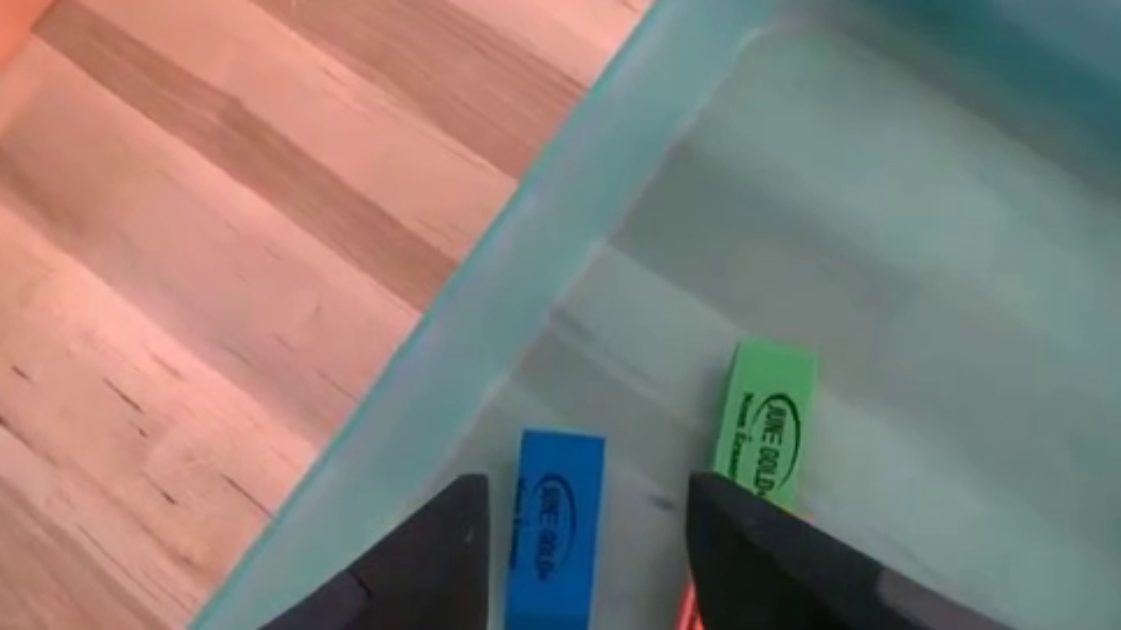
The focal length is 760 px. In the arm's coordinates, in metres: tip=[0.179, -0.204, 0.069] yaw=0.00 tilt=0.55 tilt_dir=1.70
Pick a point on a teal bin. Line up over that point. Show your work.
Teal bin: pixel (463, 431)
Going straight down, the gripper lands at: (597, 511)
Gap right in the image: about -0.033 m
Gap up in the image: about 0.020 m
Image right, in the arm's axes = (cos(yaw), sin(yaw)) = (cos(0.00), sin(0.00)) = (1.000, 0.000)
Image up, in the arm's axes = (-sin(yaw), cos(yaw)) = (0.000, 1.000)
Move = gap right * image right + gap up * image up = -0.033 * (1.000, 0.000) + 0.020 * (0.000, 1.000) = (-0.033, 0.020) m
Target = tip + move = (0.179, -0.204) + (-0.033, 0.020) = (0.146, -0.184) m
Distance to move = sqrt((-0.033)^2 + 0.020^2) = 0.039 m
Lined up before moving (within 0.02 m)? 0.039 >= 0.02, so no
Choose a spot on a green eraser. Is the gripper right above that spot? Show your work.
Green eraser: pixel (764, 424)
Going straight down, the gripper lands at: (597, 511)
Gap right in the image: about 0.040 m
Gap up in the image: about 0.020 m
Image right, in the arm's axes = (cos(yaw), sin(yaw)) = (cos(0.00), sin(0.00)) = (1.000, 0.000)
Image up, in the arm's axes = (-sin(yaw), cos(yaw)) = (0.000, 1.000)
Move = gap right * image right + gap up * image up = 0.040 * (1.000, 0.000) + 0.020 * (0.000, 1.000) = (0.040, 0.020) m
Target = tip + move = (0.179, -0.204) + (0.040, 0.020) = (0.219, -0.184) m
Distance to move = sqrt(0.040^2 + 0.020^2) = 0.045 m
Lined up (within 0.02 m)? 0.045 >= 0.02, so no
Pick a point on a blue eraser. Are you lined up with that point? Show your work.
Blue eraser: pixel (554, 535)
Going straight down, the gripper lands at: (597, 511)
Gap right in the image: about -0.010 m
Gap up in the image: about -0.006 m
Image right, in the arm's axes = (cos(yaw), sin(yaw)) = (cos(0.00), sin(0.00)) = (1.000, 0.000)
Image up, in the arm's axes = (-sin(yaw), cos(yaw)) = (0.000, 1.000)
Move = gap right * image right + gap up * image up = -0.010 * (1.000, 0.000) + (-0.006) * (0.000, 1.000) = (-0.010, -0.006) m
Target = tip + move = (0.179, -0.204) + (-0.010, -0.006) = (0.169, -0.210) m
Distance to move = sqrt((-0.010)^2 + (-0.006)^2) = 0.012 m
Lined up (within 0.02 m)? 0.012 < 0.02, so yes
